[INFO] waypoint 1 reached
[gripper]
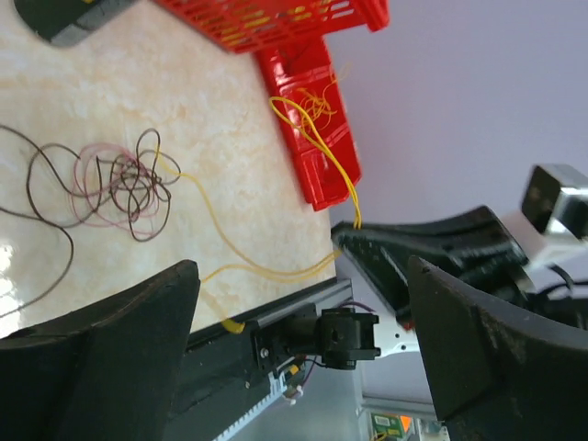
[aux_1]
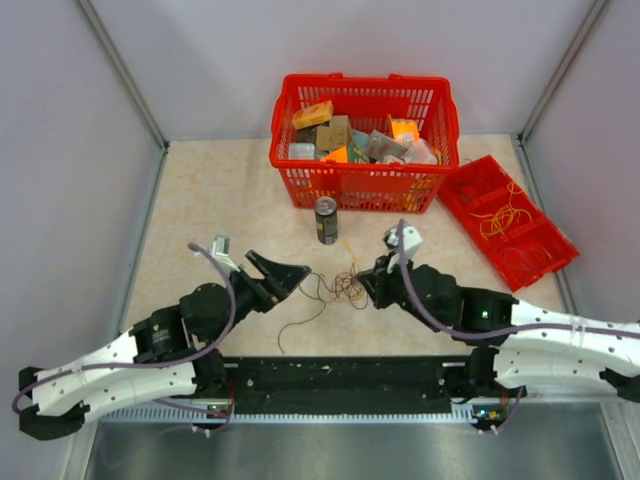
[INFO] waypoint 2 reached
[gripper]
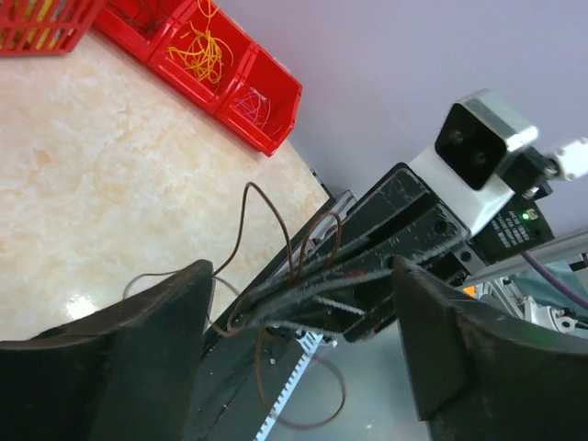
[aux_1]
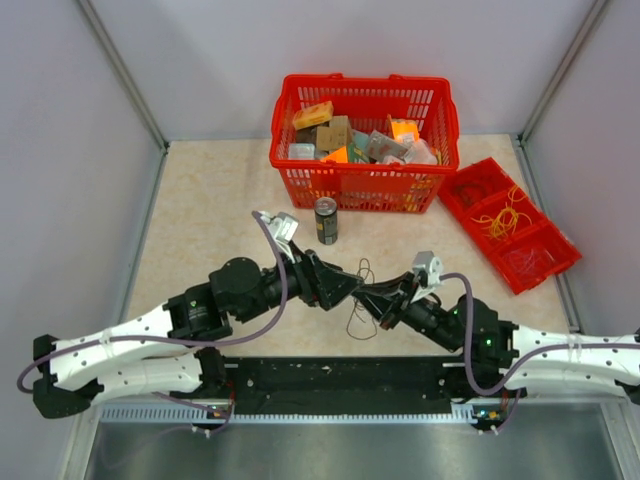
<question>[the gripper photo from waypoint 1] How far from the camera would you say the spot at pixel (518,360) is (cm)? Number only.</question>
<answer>7.1</answer>
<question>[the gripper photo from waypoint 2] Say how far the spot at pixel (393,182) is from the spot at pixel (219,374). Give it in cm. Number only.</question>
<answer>34.6</answer>
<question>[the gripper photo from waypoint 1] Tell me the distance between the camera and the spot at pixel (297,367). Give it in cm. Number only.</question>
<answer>61.8</answer>
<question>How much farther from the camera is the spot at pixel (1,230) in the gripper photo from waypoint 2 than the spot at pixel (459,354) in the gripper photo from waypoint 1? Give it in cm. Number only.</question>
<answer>25.0</answer>
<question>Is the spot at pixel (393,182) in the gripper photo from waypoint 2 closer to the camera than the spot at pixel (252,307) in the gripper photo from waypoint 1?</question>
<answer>Yes</answer>
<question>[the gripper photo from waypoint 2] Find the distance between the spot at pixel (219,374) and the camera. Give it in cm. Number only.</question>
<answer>43.6</answer>
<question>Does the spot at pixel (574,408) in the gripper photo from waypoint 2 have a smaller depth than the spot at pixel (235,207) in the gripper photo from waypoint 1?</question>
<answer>Yes</answer>
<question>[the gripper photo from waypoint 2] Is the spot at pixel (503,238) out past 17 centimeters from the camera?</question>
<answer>Yes</answer>
